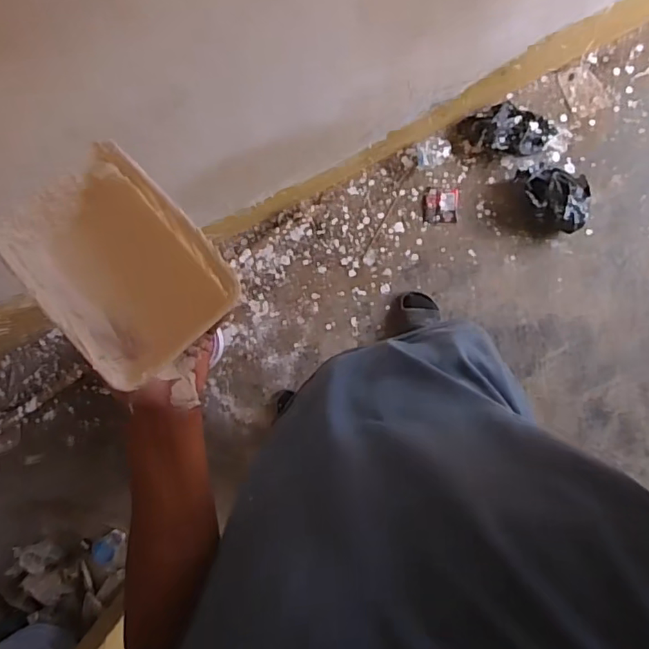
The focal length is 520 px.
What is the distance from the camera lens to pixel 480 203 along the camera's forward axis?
1.38 meters

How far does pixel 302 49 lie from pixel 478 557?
60.3 cm

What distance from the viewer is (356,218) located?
54.91 inches

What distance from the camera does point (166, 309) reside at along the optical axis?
43.5 centimetres

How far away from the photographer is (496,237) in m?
1.39

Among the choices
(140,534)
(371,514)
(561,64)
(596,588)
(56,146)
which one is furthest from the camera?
(561,64)

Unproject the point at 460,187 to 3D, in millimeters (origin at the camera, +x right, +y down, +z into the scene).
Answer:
(356, -360, 1373)

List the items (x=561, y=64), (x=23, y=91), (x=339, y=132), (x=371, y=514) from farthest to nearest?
(x=561, y=64)
(x=339, y=132)
(x=23, y=91)
(x=371, y=514)

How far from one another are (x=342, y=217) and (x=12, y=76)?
983mm

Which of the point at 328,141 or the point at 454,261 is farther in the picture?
the point at 454,261

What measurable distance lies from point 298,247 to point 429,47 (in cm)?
67.6

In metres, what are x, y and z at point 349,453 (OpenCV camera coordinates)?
(0.020, 0.104, 0.418)

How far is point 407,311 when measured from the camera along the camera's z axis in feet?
4.39

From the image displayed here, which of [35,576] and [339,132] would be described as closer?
[339,132]

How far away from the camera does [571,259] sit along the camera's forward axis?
136.3 cm

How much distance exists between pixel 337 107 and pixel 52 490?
4.301 feet

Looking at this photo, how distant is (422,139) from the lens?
1.33 m

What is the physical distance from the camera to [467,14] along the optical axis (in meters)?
0.76

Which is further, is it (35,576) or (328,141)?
(35,576)

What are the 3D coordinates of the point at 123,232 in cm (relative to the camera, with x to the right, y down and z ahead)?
(-16.4, -7.5, 42.4)

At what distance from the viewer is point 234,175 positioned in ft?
3.00

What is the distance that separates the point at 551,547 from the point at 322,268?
3.936 feet

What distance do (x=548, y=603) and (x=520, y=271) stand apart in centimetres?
127.1
